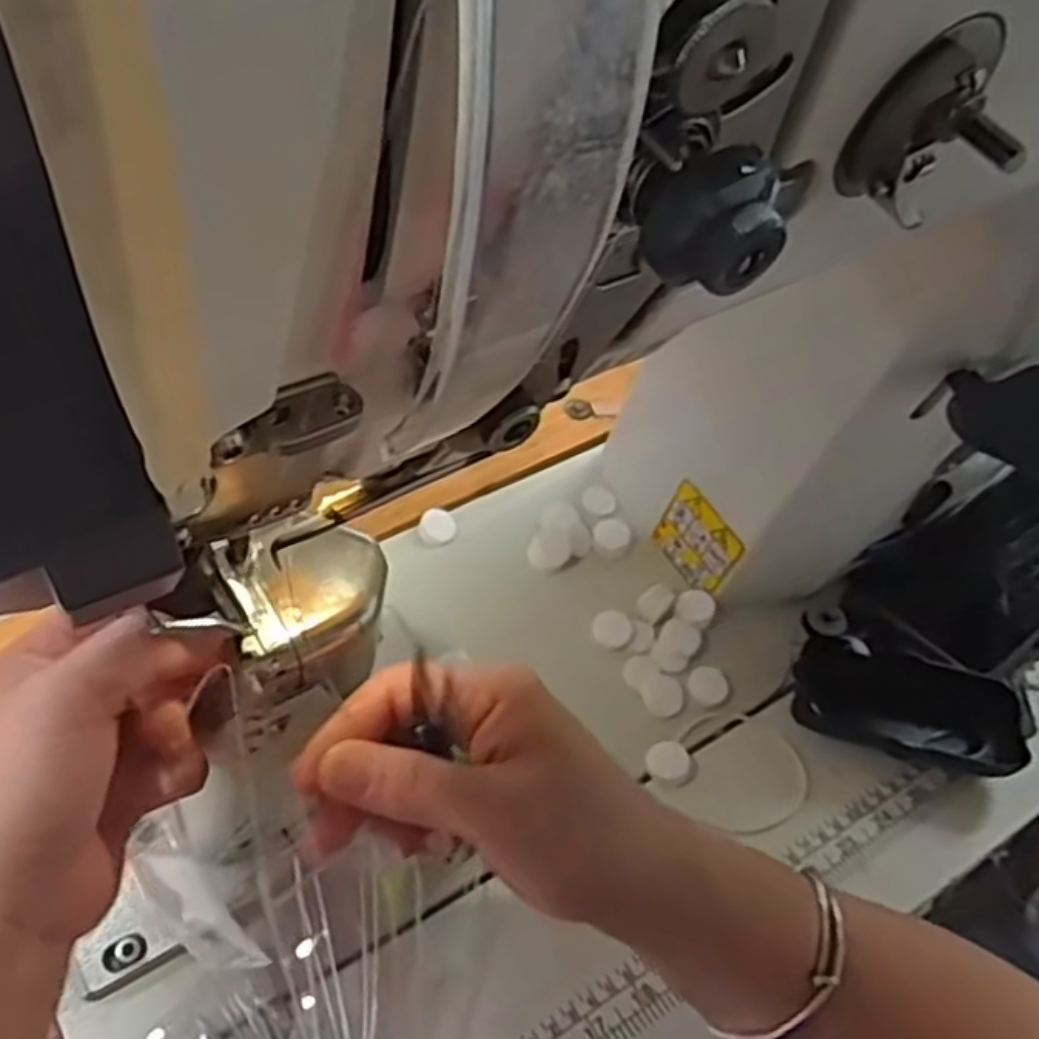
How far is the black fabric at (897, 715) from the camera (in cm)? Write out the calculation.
Endpoints: (792, 674), (1027, 741)
Physical span ≈ 12.6 cm
Span in pixels = √((1027 - 792)² + (741 - 674)²) = 244 px
Focal length ≈ 980 px
Distance from the camera = focal length · physical span / span in pixels = 980 · 12.6 / 244 = 50.6 cm
